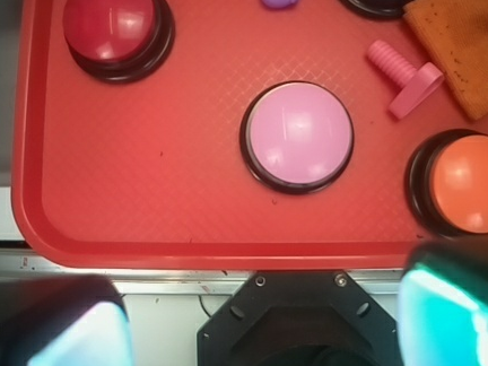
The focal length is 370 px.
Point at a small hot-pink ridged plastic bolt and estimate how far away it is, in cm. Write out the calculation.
Location: (417, 84)
Endpoints: (373, 43), (423, 100)
Apparent size = sqrt((423 - 373)^2 + (100 - 43)^2) = 76 px
Physical size: about 6.2 cm
Distance from the camera = focal length * physical size / apparent size = 370 * 6.2 / 76 = 30.2 cm
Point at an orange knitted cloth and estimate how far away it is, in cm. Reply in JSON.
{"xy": [487, 29], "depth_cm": 29.4}
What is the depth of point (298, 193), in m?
0.305
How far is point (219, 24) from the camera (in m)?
0.319
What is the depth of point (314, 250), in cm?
30.2
